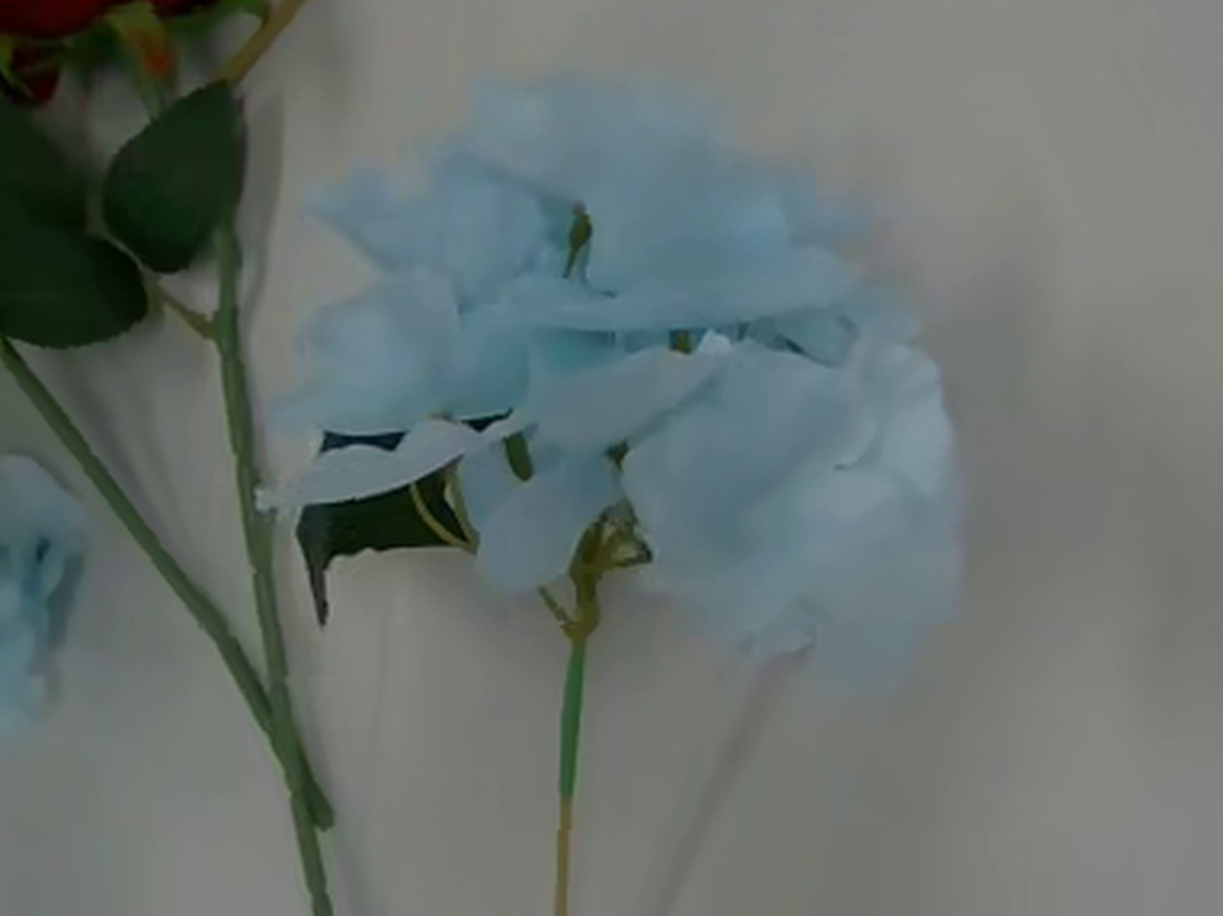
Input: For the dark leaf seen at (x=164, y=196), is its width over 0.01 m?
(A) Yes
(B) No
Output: A
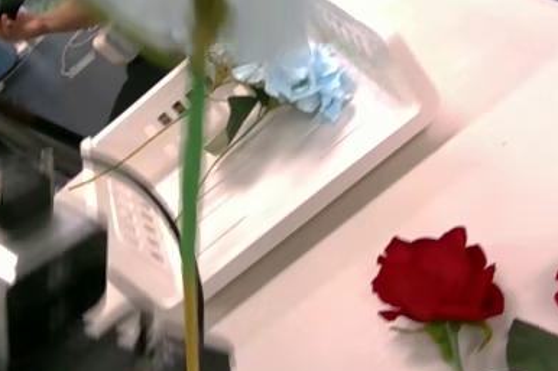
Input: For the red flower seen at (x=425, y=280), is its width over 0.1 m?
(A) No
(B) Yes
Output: A
